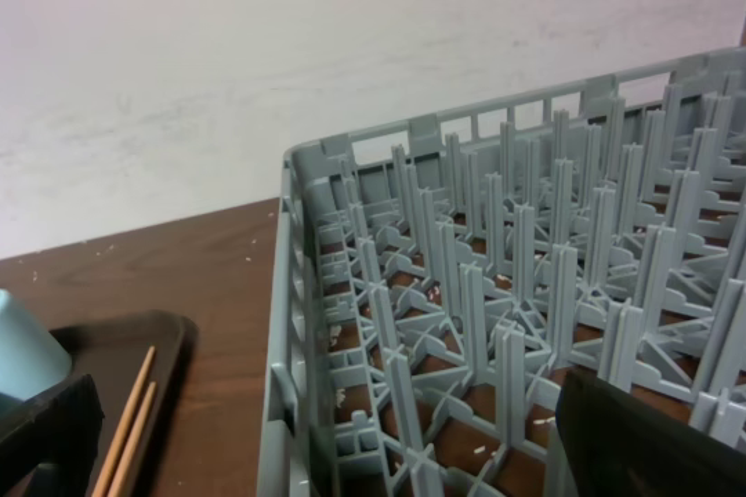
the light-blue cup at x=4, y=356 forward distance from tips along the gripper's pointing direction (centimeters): 20.2
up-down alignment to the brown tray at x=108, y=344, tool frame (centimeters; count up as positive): -17.8
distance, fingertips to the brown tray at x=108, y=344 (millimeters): 375
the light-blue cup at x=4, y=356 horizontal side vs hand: left
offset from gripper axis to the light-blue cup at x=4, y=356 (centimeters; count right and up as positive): [-25.2, -14.8]
